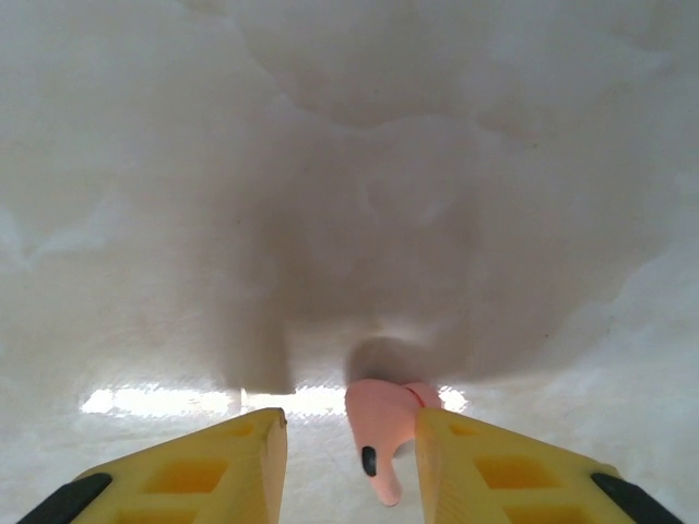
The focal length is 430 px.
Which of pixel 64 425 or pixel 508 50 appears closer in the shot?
pixel 508 50

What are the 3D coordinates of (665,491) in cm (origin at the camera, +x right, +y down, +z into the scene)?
(8.7, 6.2, 11.7)

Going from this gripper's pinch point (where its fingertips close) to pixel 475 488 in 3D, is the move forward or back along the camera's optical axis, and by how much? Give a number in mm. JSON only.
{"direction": "back", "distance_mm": 33}

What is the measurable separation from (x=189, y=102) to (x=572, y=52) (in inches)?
2.89

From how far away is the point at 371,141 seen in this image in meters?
0.084

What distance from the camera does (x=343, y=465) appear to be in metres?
0.110

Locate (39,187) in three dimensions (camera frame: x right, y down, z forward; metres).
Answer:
(-0.062, -0.016, 0.085)

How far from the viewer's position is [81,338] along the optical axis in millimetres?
96

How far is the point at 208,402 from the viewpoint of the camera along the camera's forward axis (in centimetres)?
10.2

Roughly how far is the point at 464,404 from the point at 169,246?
7.8cm

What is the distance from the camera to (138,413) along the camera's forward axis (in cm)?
10.3

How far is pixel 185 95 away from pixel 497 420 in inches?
4.01

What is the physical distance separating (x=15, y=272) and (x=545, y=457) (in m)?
0.109

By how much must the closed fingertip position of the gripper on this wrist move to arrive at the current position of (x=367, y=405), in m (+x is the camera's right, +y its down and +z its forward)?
(0.004, -0.003, 0.007)

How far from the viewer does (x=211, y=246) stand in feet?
0.295

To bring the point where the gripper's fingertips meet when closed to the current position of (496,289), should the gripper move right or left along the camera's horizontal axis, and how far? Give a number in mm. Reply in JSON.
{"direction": "right", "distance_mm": 32}

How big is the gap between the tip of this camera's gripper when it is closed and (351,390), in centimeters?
1.0

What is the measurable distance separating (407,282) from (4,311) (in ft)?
0.290

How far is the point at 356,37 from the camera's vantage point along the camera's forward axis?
79 millimetres

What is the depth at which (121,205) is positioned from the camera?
8.7cm

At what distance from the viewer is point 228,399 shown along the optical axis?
102mm

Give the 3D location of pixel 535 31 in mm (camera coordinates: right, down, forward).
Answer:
(35, -44, 79)

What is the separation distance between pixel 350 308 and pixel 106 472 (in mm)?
53
